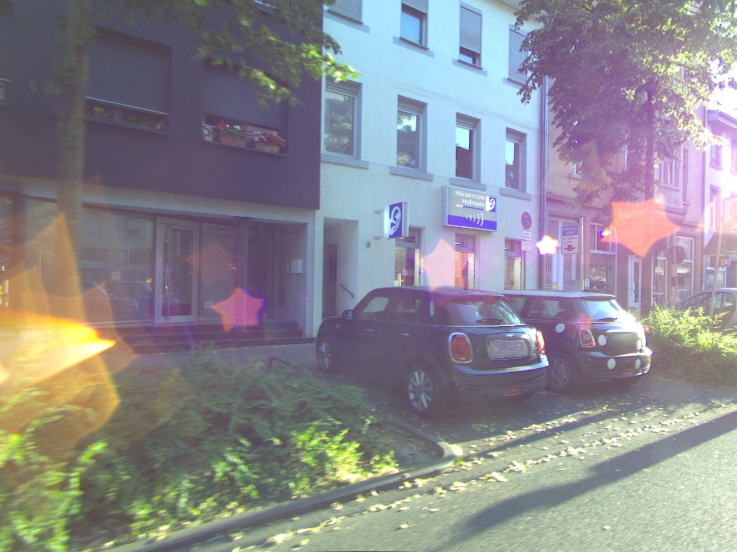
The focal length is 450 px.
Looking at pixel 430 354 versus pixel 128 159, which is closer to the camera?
pixel 430 354

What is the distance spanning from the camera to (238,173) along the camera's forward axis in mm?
9776

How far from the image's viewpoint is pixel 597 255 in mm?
21228

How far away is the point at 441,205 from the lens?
12949 mm

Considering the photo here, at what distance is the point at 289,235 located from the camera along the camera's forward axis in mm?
11544

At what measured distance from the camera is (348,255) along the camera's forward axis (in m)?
11.8

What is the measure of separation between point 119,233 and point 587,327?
9.09m

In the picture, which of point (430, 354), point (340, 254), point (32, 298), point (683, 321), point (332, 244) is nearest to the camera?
point (430, 354)

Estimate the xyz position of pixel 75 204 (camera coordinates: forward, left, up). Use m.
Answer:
(3.63, 2.35, 0.56)

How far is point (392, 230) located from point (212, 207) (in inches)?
164

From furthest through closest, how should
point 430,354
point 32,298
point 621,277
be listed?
point 621,277 → point 32,298 → point 430,354

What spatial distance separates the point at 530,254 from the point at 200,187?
423 inches

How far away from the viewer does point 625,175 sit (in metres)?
9.12

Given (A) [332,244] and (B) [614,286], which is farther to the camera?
(B) [614,286]

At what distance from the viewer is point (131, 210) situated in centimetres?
938

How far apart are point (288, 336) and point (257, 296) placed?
244 centimetres

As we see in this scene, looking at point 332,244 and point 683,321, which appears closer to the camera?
point 683,321

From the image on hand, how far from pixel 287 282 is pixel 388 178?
12.3ft

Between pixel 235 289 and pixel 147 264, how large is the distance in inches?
73.3

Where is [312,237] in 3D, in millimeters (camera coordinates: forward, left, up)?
(10898, 1355, 891)

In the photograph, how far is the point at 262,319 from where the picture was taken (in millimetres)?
11733

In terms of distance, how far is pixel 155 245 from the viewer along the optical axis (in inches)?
390

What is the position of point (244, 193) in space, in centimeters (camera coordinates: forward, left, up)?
(985, 269, 172)
